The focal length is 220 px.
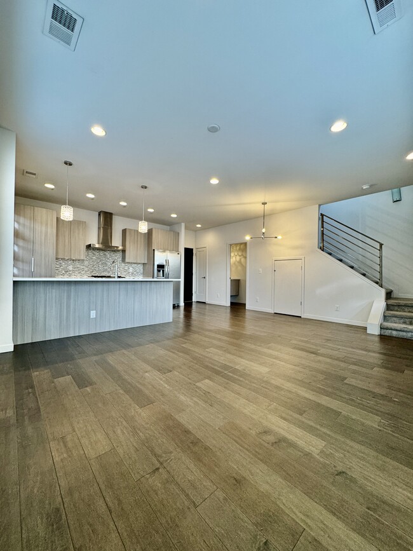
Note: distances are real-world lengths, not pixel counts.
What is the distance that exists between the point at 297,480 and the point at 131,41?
3.27 m

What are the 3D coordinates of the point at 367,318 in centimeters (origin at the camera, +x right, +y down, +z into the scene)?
(363, 97, 488)

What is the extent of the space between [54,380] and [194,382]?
145 centimetres

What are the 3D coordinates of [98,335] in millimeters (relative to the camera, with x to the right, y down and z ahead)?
(-1931, 1076, 3861)

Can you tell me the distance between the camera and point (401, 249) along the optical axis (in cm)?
570

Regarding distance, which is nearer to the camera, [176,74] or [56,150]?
[176,74]

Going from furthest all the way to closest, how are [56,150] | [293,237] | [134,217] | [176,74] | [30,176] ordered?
[134,217] > [293,237] > [30,176] > [56,150] > [176,74]

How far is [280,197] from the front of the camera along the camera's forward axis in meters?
5.09

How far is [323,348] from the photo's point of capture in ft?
11.1

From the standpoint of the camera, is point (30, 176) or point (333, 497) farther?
point (30, 176)

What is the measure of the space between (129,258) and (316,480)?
686 centimetres

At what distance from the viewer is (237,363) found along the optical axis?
273cm

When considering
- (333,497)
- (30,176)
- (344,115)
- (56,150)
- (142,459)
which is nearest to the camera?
(333,497)

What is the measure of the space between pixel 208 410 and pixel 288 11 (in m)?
3.04

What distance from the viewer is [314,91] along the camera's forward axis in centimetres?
218

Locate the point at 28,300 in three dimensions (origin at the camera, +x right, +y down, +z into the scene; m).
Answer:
(-2.77, 0.40, 3.38)

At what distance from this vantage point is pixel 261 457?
1327 millimetres

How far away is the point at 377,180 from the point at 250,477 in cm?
524

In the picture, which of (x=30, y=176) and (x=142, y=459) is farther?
(x=30, y=176)

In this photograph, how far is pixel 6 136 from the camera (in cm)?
291

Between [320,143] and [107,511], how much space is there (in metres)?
4.10

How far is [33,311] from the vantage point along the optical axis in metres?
3.44

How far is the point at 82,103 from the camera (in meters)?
2.39
